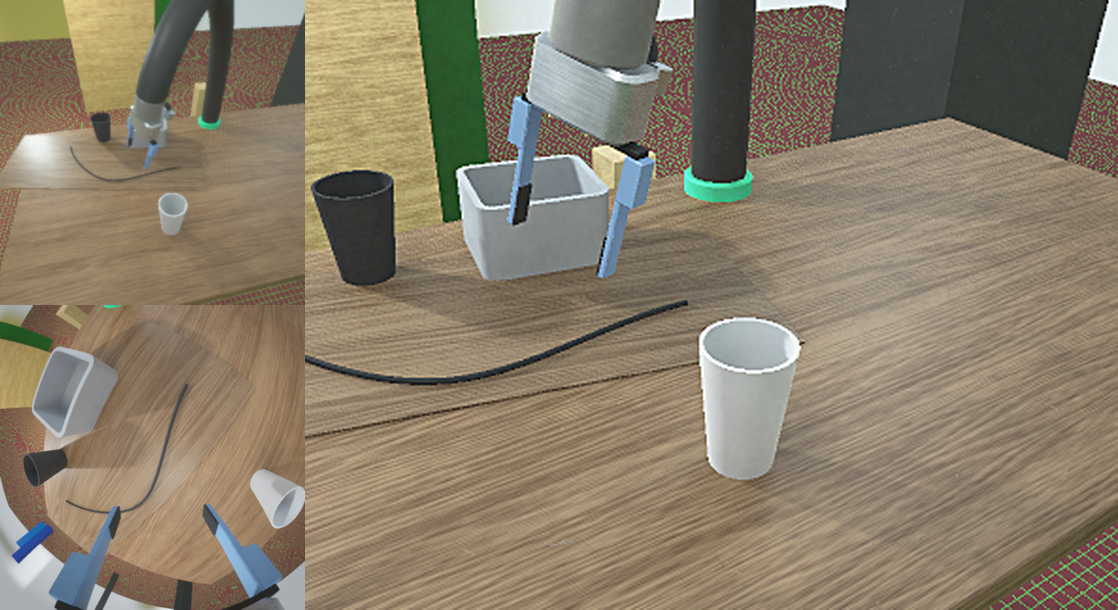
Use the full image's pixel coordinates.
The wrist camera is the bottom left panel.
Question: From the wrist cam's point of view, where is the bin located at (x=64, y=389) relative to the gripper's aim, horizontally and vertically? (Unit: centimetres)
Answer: Move the gripper 21.1cm to the left and 18.9cm up.

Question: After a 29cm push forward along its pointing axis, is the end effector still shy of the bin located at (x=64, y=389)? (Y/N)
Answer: N

